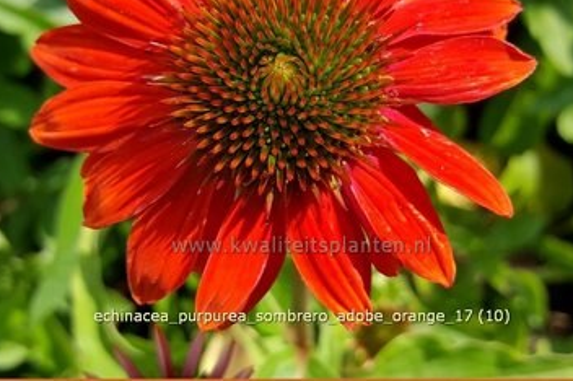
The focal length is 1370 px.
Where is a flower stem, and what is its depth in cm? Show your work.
Location: (301, 326)
Edge pixels: (298, 274), (303, 372)
Apparent span = √((303 - 298)² + (372 - 274)²) = 98 px
True span ≈ 2.0 cm
Distance = focal length · true span / apparent span = 1370 · 2.0 / 98 = 28.0 cm
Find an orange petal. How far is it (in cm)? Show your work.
Location: (459, 70)
Edge pixels: (394, 80), (534, 61)
Apparent span = √((534 - 394)² + (80 - 61)²) = 141 px
True span ≈ 2.5 cm
Distance = focal length · true span / apparent span = 1370 · 2.5 / 141 = 24.3 cm
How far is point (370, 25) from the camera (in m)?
0.244
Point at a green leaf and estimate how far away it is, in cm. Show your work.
Location: (61, 249)
Edge pixels: (38, 323), (82, 158)
Apparent span = √((82 - 38)² + (323 - 158)²) = 171 px
True span ≈ 3.8 cm
Distance = focal length · true span / apparent span = 1370 · 3.8 / 171 = 30.4 cm
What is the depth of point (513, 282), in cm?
34.3
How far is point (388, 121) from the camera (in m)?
0.243
